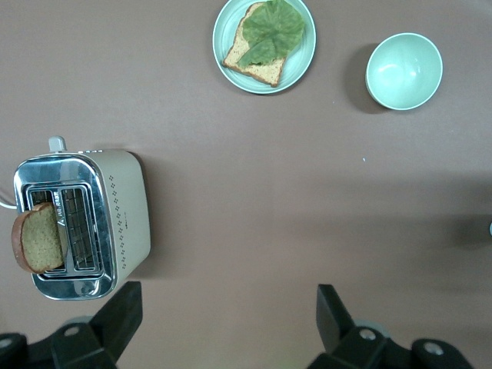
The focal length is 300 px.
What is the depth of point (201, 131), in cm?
62.6
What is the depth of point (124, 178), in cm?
54.9
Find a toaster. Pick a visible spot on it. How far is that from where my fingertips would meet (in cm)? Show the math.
Where the fingertips would meet: pixel (229, 300), depth: about 16.4 cm
Toaster: pixel (94, 187), depth: about 47.5 cm
Forward = object depth - fingertip depth = 47.5 - 16.4 = 31.1 cm
Right of the fingertips: about -23.6 cm
Down from the fingertips: about -6.2 cm
Total distance = sqrt(forward^2 + right^2 + down^2) = sqrt(31.1^2 + (-23.6)^2 + (-6.2)^2) = 39.5 cm
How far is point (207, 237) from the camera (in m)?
0.660
